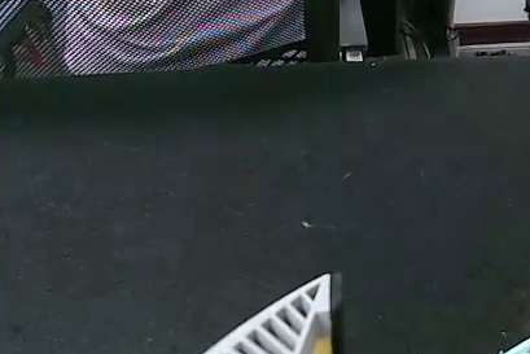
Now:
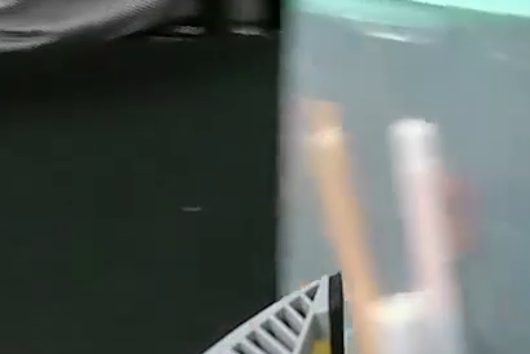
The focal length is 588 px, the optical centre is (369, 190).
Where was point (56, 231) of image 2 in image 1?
[179, 232]
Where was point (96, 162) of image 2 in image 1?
[217, 171]
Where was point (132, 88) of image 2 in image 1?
[251, 103]
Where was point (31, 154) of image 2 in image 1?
[160, 160]
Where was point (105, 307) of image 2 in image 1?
[221, 307]
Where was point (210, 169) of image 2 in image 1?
[319, 183]
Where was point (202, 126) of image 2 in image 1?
[313, 142]
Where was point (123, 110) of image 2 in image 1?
[242, 124]
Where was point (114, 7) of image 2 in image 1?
[232, 26]
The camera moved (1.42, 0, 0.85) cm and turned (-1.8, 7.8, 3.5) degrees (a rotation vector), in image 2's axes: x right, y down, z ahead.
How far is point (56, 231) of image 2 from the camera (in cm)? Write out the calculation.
Match in image 1: (179, 232)
Lens distortion: small
With the camera's turn undone = (179, 232) rotated by (1.8, -7.8, -3.5) degrees = (89, 230)
Disparity in x = 89 - 56 = 33 px
Pixels from centre = 89 - 369 = -280 px
Depth = (focal length * move right - pixels from centre * move ahead) / disparity = (588 * 1.42 - (-280) * 0.85) / 33 = (834.96 - (-238)) / 33 = 1072.96 / 33 = 32.5 cm
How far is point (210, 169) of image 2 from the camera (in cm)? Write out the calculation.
Match in image 1: (319, 183)
Lens distortion: small
With the camera's turn undone = (319, 183) rotated by (1.8, -7.8, -3.5) degrees = (236, 170)
Disparity in x = 236 - 210 = 26 px
Pixels from centre = 236 - 369 = -133 px
Depth = (focal length * move right - pixels from centre * move ahead) / disparity = (588 * 1.42 - (-133) * 0.85) / 26 = (834.96 - (-113.05)) / 26 = 948.01 / 26 = 36.5 cm
